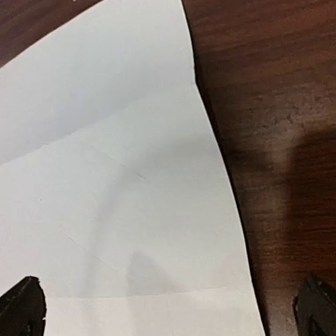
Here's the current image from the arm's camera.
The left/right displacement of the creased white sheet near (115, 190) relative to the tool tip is 2.8 centimeters left.
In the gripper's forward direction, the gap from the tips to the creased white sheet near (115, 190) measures 7.2 centimeters.
